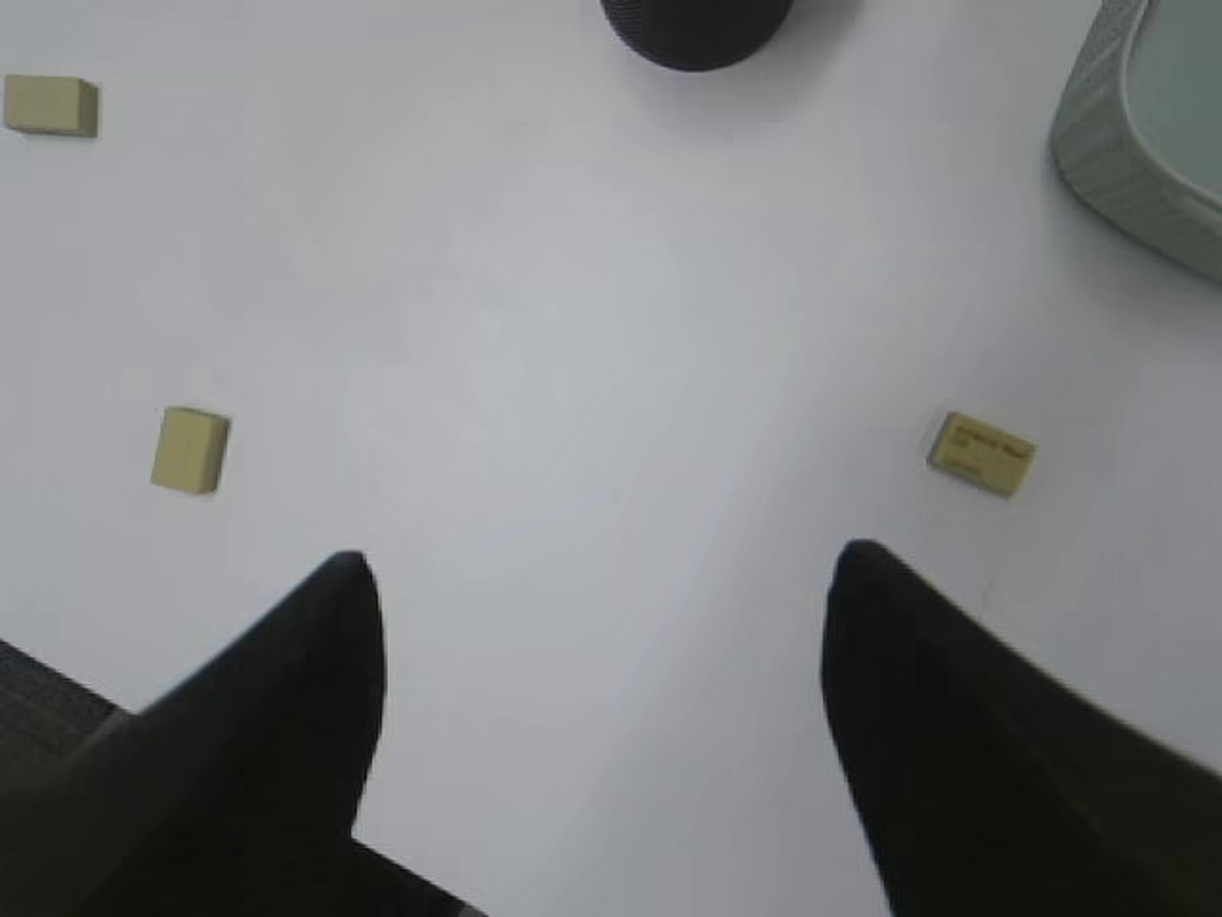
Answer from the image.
Let's figure out how wide the eraser near (982,453) is. Report lengths in metres. Roughly is fine. -> roughly 0.02 m
The eraser near (982,453) — how long is it, in metres? Roughly is fine. -> roughly 0.04 m
From the camera, how far is the eraser near (982,453), in metres? Roughly is fine. -> roughly 0.35 m
